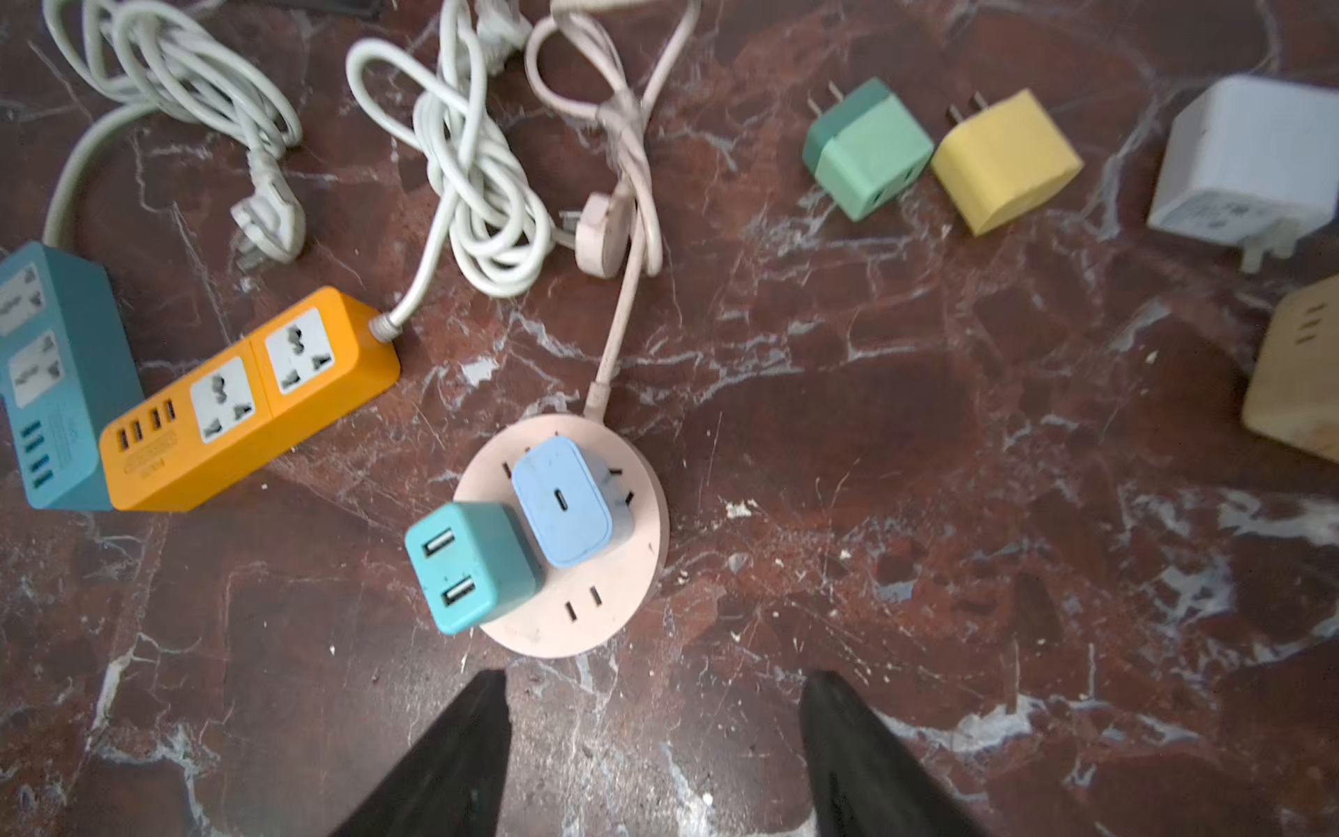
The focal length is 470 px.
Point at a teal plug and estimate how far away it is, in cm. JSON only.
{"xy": [470, 567], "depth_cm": 16.9}
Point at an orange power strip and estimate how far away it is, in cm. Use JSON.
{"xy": [247, 405], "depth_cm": 25.0}
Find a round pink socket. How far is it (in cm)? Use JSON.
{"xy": [580, 621], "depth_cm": 20.5}
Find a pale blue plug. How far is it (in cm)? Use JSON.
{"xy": [567, 499], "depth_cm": 17.3}
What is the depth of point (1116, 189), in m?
0.227
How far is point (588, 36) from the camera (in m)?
0.270
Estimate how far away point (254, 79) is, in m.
0.266
